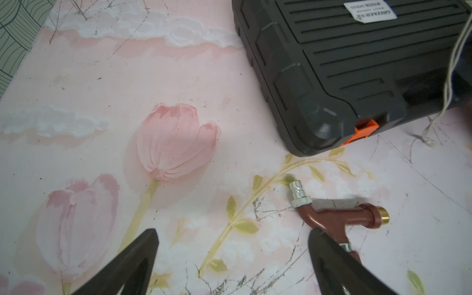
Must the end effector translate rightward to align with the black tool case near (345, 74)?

yes

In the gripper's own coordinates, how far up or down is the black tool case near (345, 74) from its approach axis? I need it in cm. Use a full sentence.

The vertical component of the black tool case near (345, 74)'s offset from the gripper axis, in the wrist image, is 6.9 cm up.

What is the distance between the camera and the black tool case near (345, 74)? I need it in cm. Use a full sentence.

The distance between the lens and the black tool case near (345, 74) is 19.2 cm.

